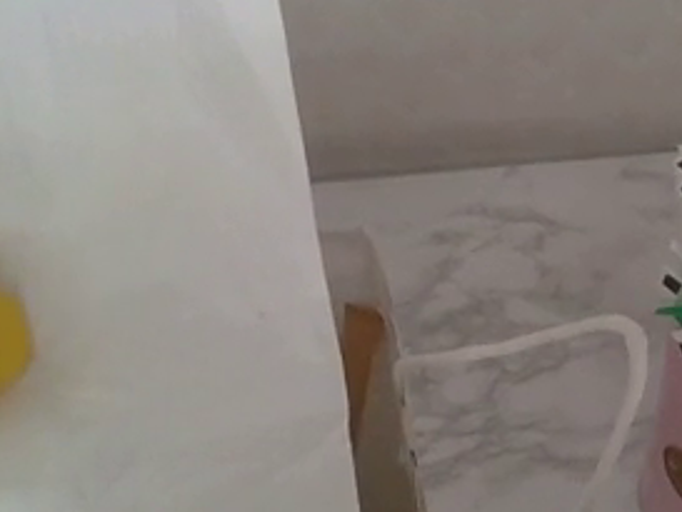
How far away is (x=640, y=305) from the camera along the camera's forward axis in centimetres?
62.6

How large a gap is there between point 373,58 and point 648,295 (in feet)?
0.82

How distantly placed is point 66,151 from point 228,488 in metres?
0.08

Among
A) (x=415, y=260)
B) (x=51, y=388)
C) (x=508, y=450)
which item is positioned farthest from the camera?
(x=415, y=260)

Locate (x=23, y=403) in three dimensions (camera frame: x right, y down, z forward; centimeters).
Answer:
(-6.7, 3.2, 21.8)

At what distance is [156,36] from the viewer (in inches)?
9.12

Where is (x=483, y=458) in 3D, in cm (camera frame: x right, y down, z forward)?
(8.4, 11.9, 56.6)

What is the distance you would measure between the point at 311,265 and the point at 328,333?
0.02m

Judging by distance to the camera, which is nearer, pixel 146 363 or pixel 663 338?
pixel 146 363

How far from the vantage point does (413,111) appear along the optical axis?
0.73m

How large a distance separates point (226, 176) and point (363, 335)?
0.14 m

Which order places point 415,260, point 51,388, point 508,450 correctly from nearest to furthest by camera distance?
point 51,388
point 508,450
point 415,260

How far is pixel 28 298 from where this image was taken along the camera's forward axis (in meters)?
0.22

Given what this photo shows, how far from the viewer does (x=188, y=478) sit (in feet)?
0.73

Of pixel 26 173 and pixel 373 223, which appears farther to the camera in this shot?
pixel 373 223

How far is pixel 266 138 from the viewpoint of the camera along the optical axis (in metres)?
0.23

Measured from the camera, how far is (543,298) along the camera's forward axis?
64.1 centimetres

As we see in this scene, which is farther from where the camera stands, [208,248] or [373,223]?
[373,223]

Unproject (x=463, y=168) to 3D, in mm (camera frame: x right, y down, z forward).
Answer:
(93, -65, 740)

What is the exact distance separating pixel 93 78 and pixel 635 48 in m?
0.54

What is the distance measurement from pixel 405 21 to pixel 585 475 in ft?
1.06

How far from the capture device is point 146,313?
8.91 inches

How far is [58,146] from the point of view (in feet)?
0.74
